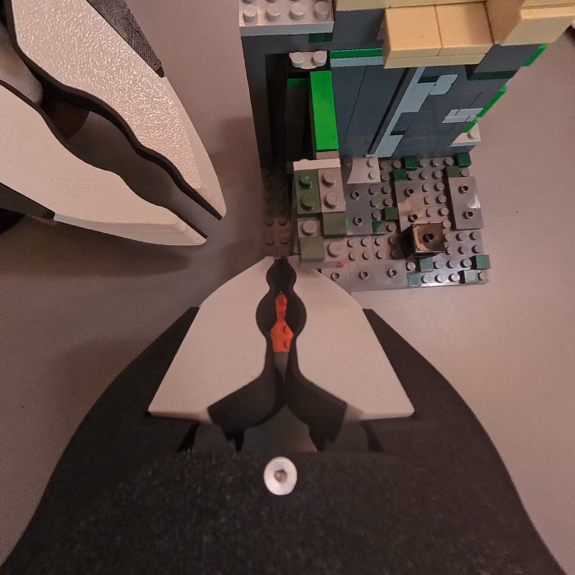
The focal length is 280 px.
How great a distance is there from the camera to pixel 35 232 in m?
0.165

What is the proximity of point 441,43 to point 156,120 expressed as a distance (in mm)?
100

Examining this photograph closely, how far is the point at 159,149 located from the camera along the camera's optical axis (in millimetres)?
104

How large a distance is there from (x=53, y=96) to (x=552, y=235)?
0.275 m

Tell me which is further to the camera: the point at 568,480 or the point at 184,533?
the point at 568,480

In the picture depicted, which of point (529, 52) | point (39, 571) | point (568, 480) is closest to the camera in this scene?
point (39, 571)

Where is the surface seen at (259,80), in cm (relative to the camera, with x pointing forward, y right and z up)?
(11.0, -1.2, 8.5)

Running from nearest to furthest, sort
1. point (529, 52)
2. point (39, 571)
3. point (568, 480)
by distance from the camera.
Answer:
point (39, 571) < point (529, 52) < point (568, 480)

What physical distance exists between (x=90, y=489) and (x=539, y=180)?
0.253 m

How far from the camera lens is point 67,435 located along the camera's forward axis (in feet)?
0.486

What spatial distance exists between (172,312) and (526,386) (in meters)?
0.202

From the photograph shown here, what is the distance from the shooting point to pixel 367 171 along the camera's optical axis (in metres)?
0.168

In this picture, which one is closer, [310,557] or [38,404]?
[310,557]

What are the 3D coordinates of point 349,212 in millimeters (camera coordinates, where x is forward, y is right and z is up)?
(164, 36, 45)

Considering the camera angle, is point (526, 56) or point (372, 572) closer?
point (372, 572)

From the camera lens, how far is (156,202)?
16.9 cm

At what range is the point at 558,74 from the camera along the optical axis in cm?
18.7

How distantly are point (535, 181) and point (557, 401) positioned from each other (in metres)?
0.130

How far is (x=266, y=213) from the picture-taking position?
6.60 inches

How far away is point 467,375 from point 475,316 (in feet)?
0.112

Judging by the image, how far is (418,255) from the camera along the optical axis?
0.156m

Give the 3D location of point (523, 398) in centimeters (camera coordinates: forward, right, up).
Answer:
(15.5, 12.9, -6.0)

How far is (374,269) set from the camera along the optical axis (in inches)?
6.37
